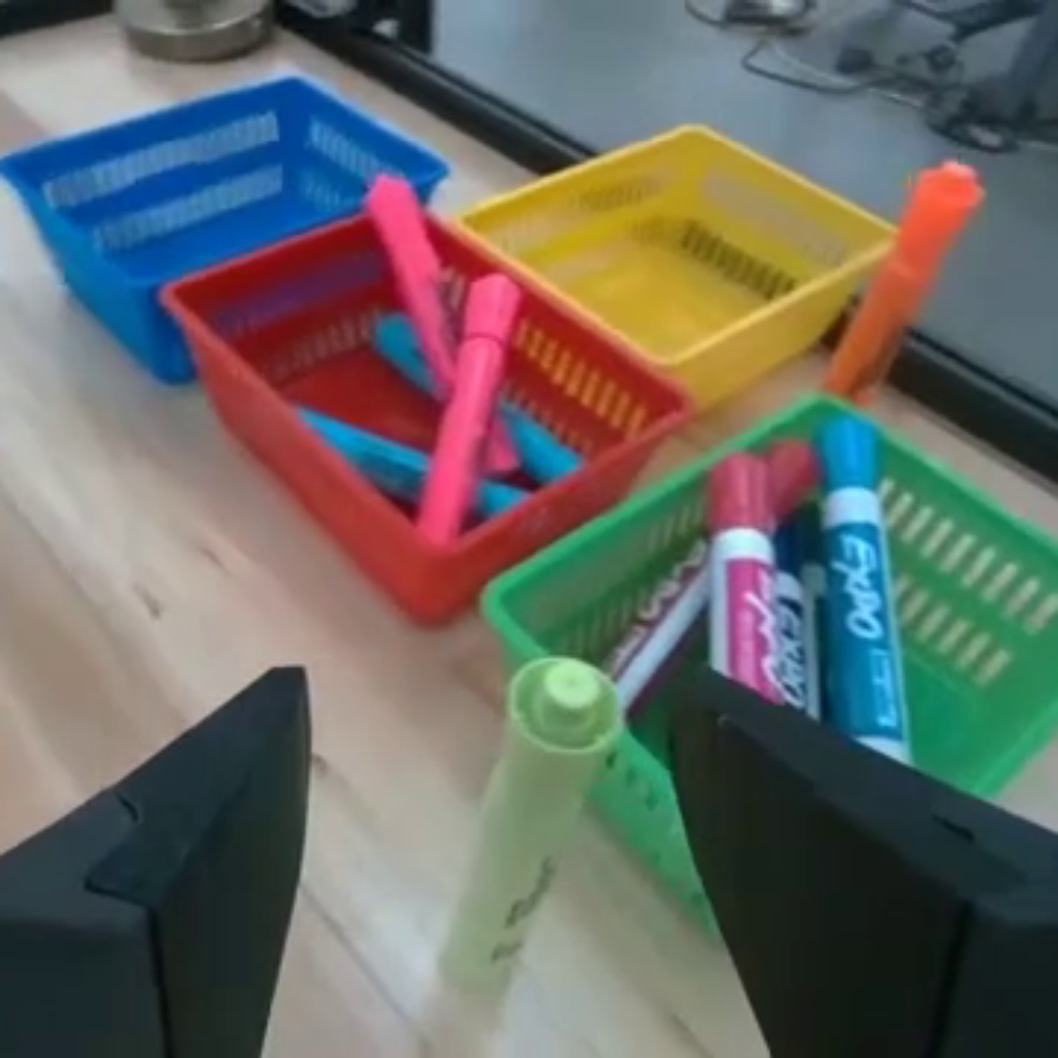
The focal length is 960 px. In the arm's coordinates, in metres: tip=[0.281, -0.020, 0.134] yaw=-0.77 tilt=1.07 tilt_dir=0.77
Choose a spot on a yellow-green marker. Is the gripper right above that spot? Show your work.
Yellow-green marker: at (559, 700)
Going straight down, the gripper lands at: (392, 1036)
Error right in the picture: about 0.017 m
Error up in the picture: about 0.021 m
Picture right, in the arm's axes = (cos(yaw), sin(yaw)) = (cos(-0.77), sin(-0.77)) = (0.718, -0.696)
Picture up, in the arm's axes = (-sin(yaw), cos(yaw)) = (0.696, 0.718)
Move = error right * picture right + error up * picture up = 0.017 * (0.718, -0.696) + 0.021 * (0.696, 0.718) = (0.027, 0.003) m
Target = tip + move = (0.281, -0.020) + (0.027, 0.003) = (0.308, -0.017) m
Length of the move = sqrt(0.027^2 + 0.003^2) = 0.027 m
Lined up (within 0.02 m)? 0.027 >= 0.02, so no
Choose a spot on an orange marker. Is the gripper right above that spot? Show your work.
Orange marker: at (944, 195)
Going straight down, the gripper lands at: (392, 1036)
Error right in the picture: about 0.154 m
Error up in the picture: about 0.202 m
Picture right, in the arm's axes = (cos(yaw), sin(yaw)) = (cos(-0.77), sin(-0.77)) = (0.718, -0.696)
Picture up, in the arm's axes = (-sin(yaw), cos(yaw)) = (0.696, 0.718)
Move = error right * picture right + error up * picture up = 0.154 * (0.718, -0.696) + 0.202 * (0.696, 0.718) = (0.251, 0.038) m
Target = tip + move = (0.281, -0.020) + (0.251, 0.038) = (0.532, 0.018) m
Length of the move = sqrt(0.251^2 + 0.038^2) = 0.254 m
Lined up (within 0.02 m)? 0.254 >= 0.02, so no
